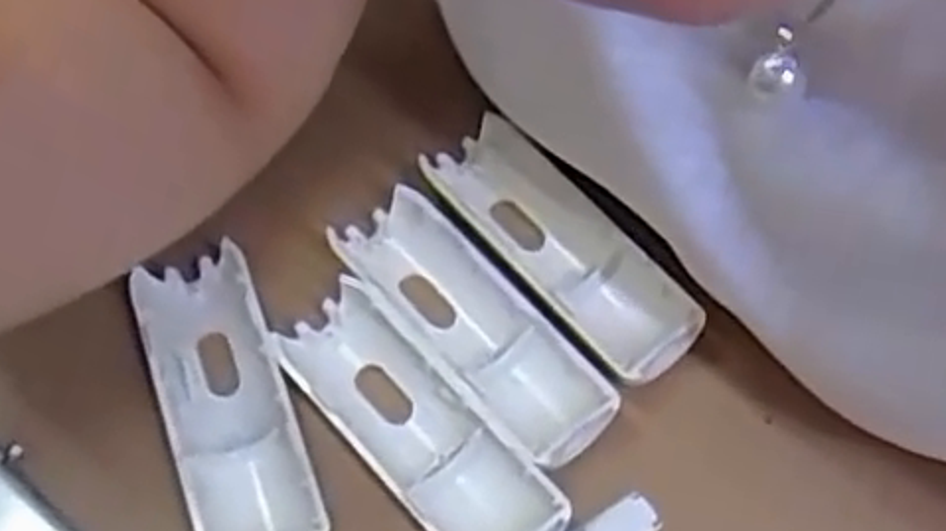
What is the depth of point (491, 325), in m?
0.340
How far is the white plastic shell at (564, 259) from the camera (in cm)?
36.3
